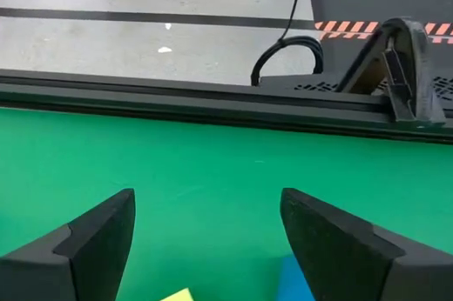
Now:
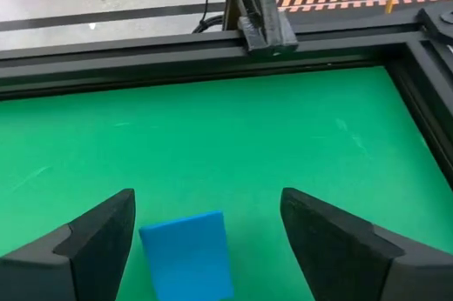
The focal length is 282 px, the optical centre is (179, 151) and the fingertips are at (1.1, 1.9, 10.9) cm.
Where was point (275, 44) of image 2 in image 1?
[423, 120]
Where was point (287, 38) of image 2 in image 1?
[437, 116]
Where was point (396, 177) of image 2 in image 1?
out of view
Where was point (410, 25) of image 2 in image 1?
out of view
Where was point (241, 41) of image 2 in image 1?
[384, 108]
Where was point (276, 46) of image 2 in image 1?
[424, 122]
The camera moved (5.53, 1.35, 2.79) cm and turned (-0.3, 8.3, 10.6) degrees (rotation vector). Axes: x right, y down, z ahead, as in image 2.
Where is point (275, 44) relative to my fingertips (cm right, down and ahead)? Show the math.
Same point in image 1: (423, 120)
Lens distortion: small
With the camera's turn undone = (423, 120) rotated by (0.3, -8.3, -10.6) degrees = (351, 85)
Parallax in x = 351 - 275 = 76 px
Pixels from centre = 351 - 179 = 172 px
Depth = (focal length * move right - pixels from centre * move ahead) / parallax = (282 * 5.53 - 172 * 2.79) / 76 = (1559.46 - 479.88) / 76 = 1079.58 / 76 = 14.2 cm
Right of the camera = (x - centre x) * depth / focal length = (275 - 179) * 14.2 / 282 = 4.8 cm
Down from the camera = (y - centre y) * depth / focal length = (44 - 151) * 14.2 / 282 = -5.4 cm
From the fingertips = (right, down, depth) - fingertips = (4.8, -5.4, 14.2) - (1.1, 1.9, 10.9) = (3.7, -7.3, 3.3) cm
Would the fingertips close on that exact spot? no
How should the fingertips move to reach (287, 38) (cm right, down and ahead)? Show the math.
Same point in image 1: (437, 116)
Lens distortion: small
With the camera's turn undone = (437, 116) rotated by (0.3, -8.3, -10.6) degrees = (361, 80)
Parallax in x = 361 - 287 = 74 px
Pixels from centre = 361 - 179 = 182 px
Depth = (focal length * move right - pixels from centre * move ahead) / parallax = (282 * 5.53 - 182 * 2.79) / 74 = (1559.46 - 507.78) / 74 = 1051.68 / 74 = 14.2 cm
Right of the camera = (x - centre x) * depth / focal length = (287 - 179) * 14.2 / 282 = 5.4 cm
Down from the camera = (y - centre y) * depth / focal length = (38 - 151) * 14.2 / 282 = -5.7 cm
From the fingertips = (right, down, depth) - fingertips = (5.4, -5.7, 14.2) - (1.1, 1.9, 10.9) = (4.3, -7.6, 3.3) cm
Would the fingertips close on that exact spot? no
